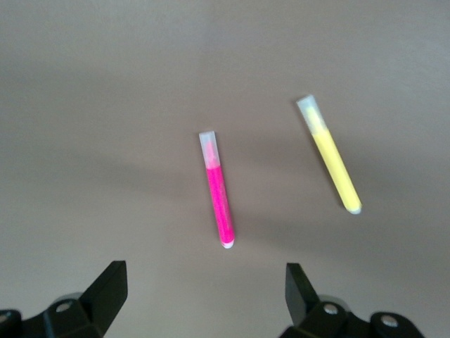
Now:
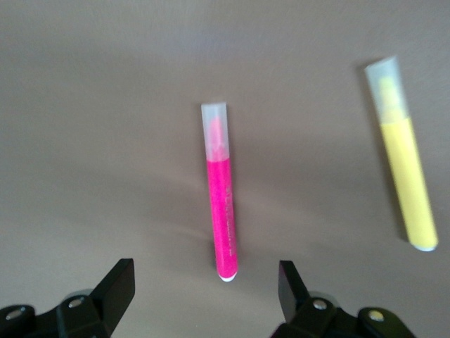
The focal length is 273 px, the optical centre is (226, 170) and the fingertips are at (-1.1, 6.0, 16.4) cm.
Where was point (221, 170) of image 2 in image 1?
[216, 173]
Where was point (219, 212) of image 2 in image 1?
[218, 201]
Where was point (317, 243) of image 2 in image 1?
[286, 214]
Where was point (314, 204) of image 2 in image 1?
[279, 188]
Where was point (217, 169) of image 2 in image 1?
[213, 173]
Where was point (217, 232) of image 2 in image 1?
[217, 214]
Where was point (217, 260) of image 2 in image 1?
[219, 233]
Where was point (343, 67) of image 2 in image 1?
[283, 102]
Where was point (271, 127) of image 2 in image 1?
[244, 143]
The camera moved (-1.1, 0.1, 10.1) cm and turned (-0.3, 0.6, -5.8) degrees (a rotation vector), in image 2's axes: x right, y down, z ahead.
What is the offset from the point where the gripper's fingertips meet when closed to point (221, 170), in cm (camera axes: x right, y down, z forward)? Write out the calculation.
Match in image 1: (216, 173)
Lens distortion: small
Corrected for the turn = (216, 173) rotated by (0.3, -0.6, 5.8) degrees = (213, 170)
Parallax in x = 213 - 221 = -8 px, too small to triangulate
Estimated depth: about 17.7 cm
Right of the camera = (x - centre x) * depth / focal length = (221 - 226) * 17.7 / 273 = -0.3 cm
Down from the camera = (y - centre y) * depth / focal length = (170 - 170) * 17.7 / 273 = 0.0 cm
From the fingertips = (right, down, depth) - fingertips = (-0.3, 0.0, 17.7) - (-1.1, 6.0, 16.4) = (0.8, -6.0, 1.3) cm
Between the fingers? no
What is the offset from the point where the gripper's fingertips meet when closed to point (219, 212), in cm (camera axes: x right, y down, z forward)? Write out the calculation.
Match in image 1: (218, 201)
Lens distortion: small, but the shift is too small to rely on once the turn is undone
Estimated depth: about 18.8 cm
Right of the camera = (x - centre x) * depth / focal length = (219 - 226) * 18.8 / 273 = -0.5 cm
Down from the camera = (y - centre y) * depth / focal length = (212 - 170) * 18.8 / 273 = 2.9 cm
From the fingertips = (right, down, depth) - fingertips = (-0.5, 2.9, 18.8) - (-1.1, 6.0, 16.4) = (0.6, -3.1, 2.4) cm
Between the fingers? no
